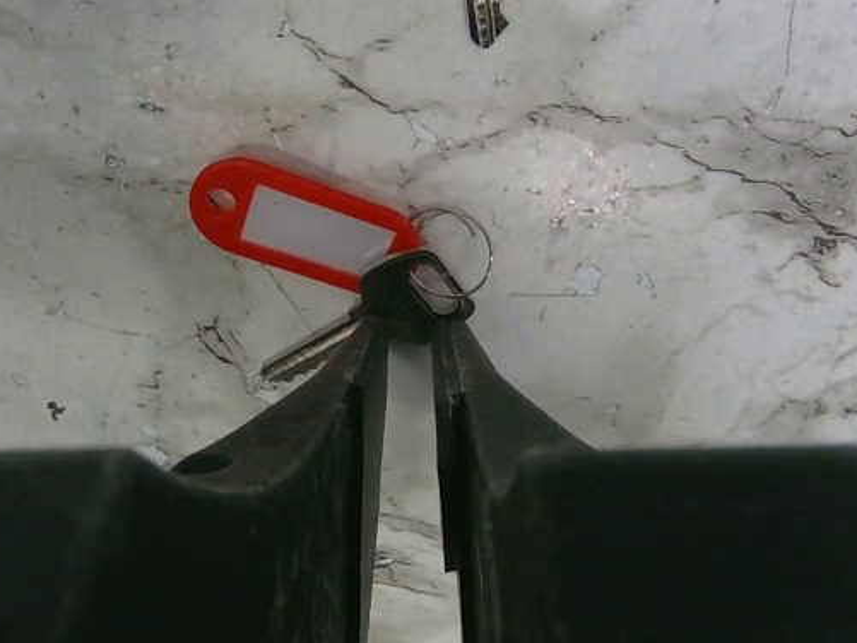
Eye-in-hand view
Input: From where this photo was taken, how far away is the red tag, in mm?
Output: 140 mm
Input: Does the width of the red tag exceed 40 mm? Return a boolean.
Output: False
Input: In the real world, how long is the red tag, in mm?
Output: 45 mm
